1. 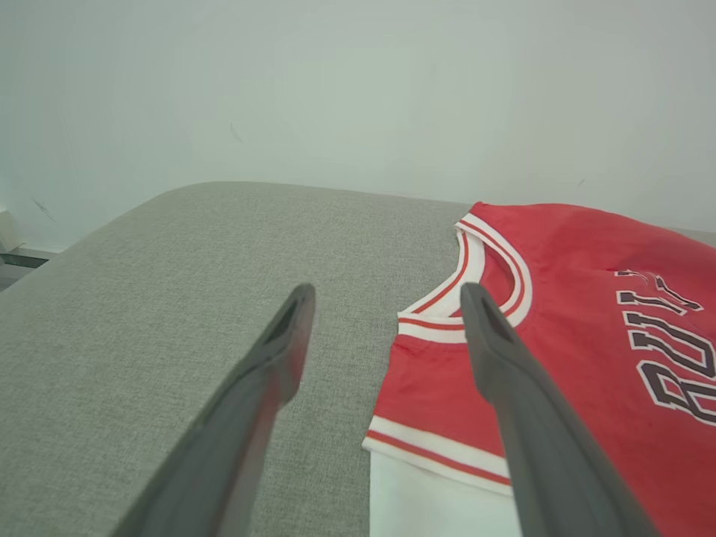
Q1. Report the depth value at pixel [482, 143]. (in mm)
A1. approximately 569 millimetres

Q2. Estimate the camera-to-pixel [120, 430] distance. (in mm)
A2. approximately 189 millimetres

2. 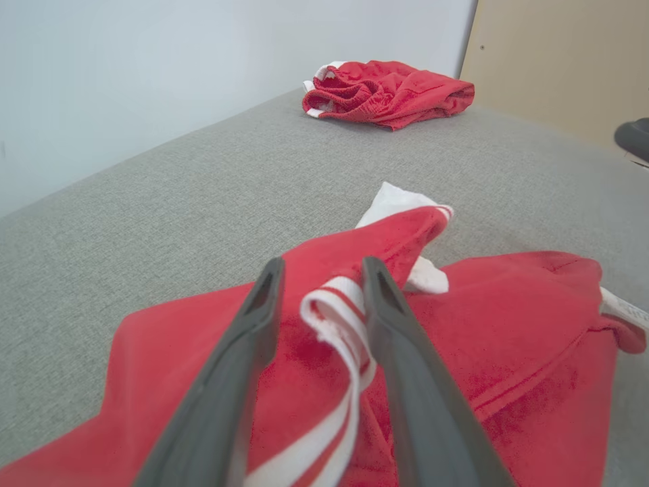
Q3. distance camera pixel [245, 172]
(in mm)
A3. approximately 295 millimetres

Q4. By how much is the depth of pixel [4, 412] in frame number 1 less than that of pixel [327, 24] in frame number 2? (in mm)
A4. 467 millimetres

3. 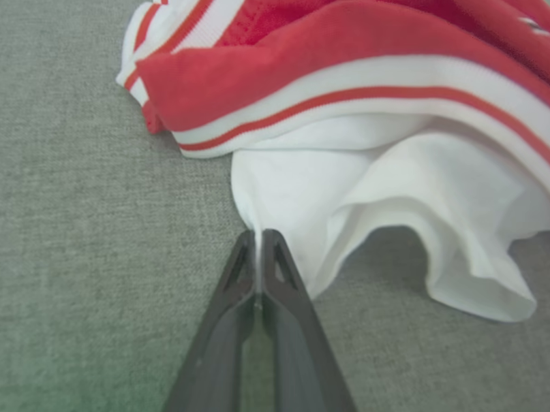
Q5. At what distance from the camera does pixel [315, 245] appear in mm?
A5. approximately 105 millimetres

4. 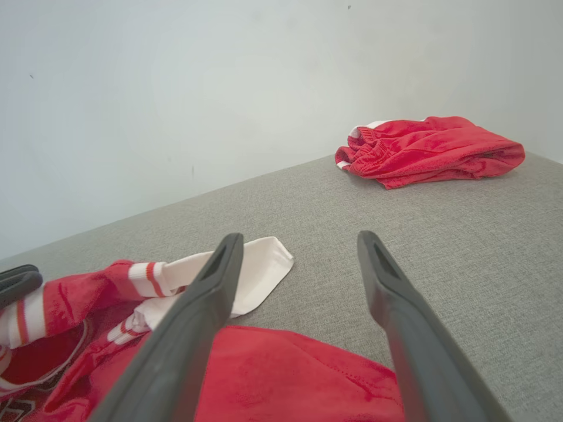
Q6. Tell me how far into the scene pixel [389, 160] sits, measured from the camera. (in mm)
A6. approximately 298 millimetres

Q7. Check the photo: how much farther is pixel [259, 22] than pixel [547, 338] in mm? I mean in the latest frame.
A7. approximately 398 millimetres

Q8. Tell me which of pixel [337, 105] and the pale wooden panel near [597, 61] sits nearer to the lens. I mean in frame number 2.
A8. pixel [337, 105]

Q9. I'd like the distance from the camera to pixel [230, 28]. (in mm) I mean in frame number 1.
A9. approximately 559 millimetres

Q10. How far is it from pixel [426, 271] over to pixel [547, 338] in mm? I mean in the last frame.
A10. approximately 81 millimetres

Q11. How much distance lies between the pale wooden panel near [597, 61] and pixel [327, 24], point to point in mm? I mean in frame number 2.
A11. approximately 828 millimetres

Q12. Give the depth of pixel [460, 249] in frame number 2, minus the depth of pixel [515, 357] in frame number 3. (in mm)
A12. 133 millimetres

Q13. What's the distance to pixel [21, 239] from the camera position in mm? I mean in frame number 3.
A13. approximately 90 millimetres

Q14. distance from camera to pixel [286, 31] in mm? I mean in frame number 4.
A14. approximately 543 millimetres

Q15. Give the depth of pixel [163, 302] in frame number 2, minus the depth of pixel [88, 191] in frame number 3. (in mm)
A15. 83 millimetres

